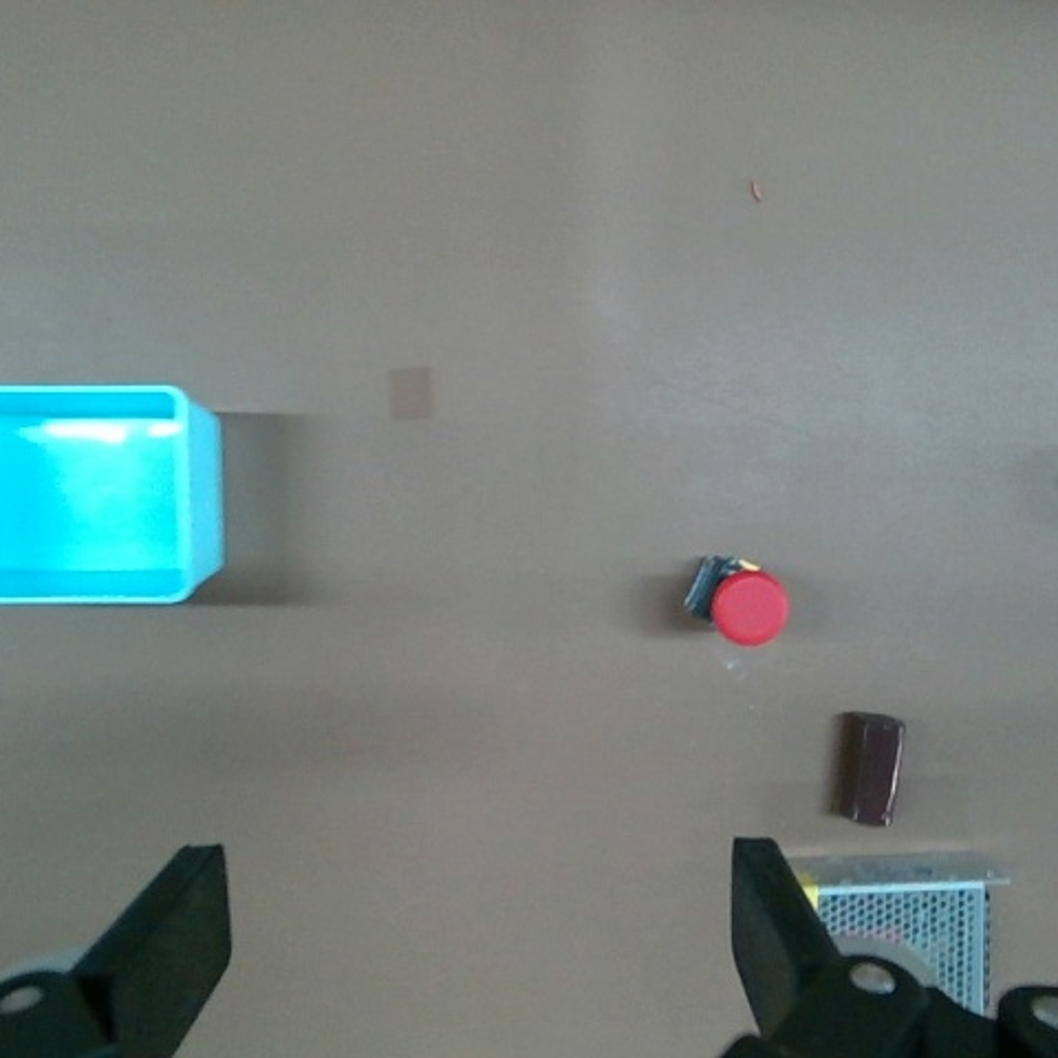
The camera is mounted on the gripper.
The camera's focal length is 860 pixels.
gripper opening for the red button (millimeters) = 38
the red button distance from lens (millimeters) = 429
